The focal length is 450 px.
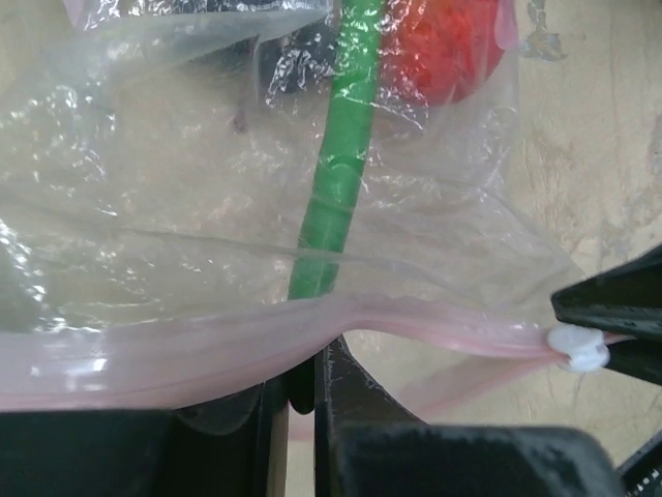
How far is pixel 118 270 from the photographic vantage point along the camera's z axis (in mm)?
200

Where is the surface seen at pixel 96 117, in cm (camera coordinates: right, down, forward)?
(-10.6, -5.9, 20.1)

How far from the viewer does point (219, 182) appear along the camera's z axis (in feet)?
0.701

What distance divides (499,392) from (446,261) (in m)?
0.083

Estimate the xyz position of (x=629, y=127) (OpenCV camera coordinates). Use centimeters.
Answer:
(18.7, -7.6, 27.9)

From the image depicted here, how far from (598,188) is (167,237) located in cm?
25.0

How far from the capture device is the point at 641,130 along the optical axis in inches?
11.07

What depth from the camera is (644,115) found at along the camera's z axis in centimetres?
28.2

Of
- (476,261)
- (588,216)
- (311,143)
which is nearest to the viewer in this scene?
(311,143)

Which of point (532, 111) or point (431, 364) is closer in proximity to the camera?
point (431, 364)

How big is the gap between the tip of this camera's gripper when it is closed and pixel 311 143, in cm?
10.7

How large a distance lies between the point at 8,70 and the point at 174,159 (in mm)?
77

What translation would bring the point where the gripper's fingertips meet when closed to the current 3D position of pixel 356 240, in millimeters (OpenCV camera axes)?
(21, -29, 81)

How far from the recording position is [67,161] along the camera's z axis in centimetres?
19.8

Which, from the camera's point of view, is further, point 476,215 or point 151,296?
point 476,215

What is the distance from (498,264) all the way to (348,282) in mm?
88

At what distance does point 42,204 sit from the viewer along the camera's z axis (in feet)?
0.638

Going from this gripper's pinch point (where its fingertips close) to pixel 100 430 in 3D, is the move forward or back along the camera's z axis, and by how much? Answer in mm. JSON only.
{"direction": "back", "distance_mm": 115}

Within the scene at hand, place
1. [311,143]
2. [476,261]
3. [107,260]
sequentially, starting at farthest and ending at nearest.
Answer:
[476,261] → [311,143] → [107,260]

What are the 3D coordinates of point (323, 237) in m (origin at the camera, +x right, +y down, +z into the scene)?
(-0.002, -0.003, 0.137)

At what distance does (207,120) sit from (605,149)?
0.774 ft

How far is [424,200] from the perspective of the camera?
0.786 feet

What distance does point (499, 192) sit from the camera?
252mm

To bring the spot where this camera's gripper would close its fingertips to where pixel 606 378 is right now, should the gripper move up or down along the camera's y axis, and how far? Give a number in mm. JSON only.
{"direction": "down", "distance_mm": 54}

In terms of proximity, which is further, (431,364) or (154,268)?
(431,364)

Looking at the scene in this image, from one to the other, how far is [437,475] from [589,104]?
0.301m

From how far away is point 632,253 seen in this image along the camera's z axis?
0.277 metres
